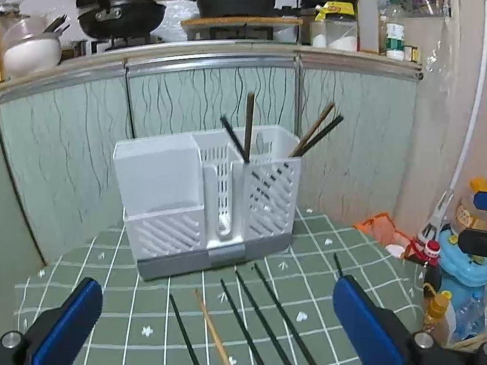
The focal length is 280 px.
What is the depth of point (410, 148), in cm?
77.9
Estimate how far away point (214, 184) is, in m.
0.348
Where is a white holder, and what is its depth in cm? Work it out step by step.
Location: (207, 202)
Opposite edges: (124, 213), (299, 183)
Size in the image = √((299 − 124)² + (213 − 183)²) = 178 px
True size ≈ 23.7 cm
Depth = focal length × true size / size in the image = 280 × 23.7 / 178 = 37.3 cm
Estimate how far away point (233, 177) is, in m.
0.347
